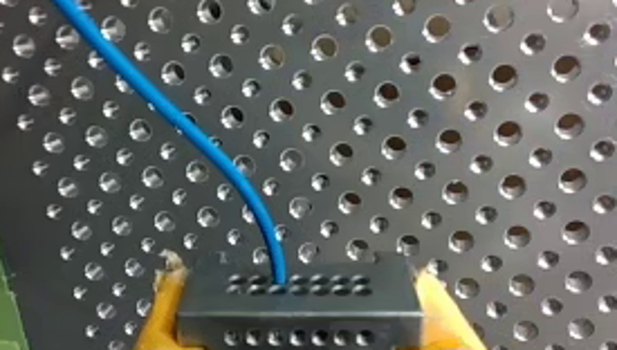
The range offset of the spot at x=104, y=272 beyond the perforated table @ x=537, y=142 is 5.5 cm.
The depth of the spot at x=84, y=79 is 27.0 cm.
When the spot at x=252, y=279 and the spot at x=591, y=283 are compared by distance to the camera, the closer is the spot at x=252, y=279.
